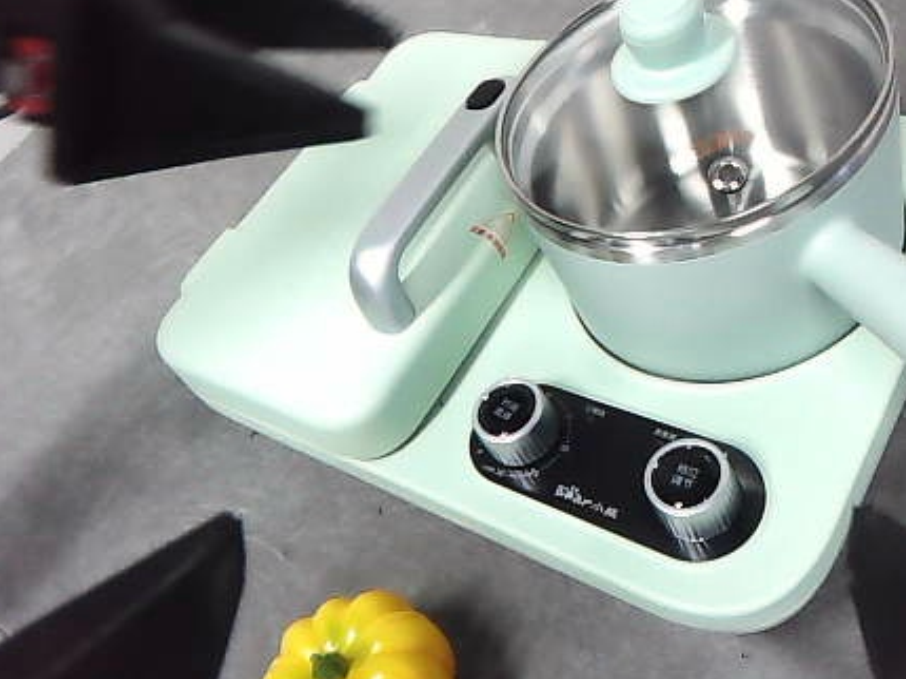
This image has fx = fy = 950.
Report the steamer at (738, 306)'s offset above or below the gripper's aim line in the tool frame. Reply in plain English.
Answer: The gripper should go 5.3 cm down.
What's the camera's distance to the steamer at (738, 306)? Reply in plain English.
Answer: I'd say 35.2 cm.
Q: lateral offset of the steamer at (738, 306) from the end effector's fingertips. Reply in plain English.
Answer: I'd say 7.1 cm right.
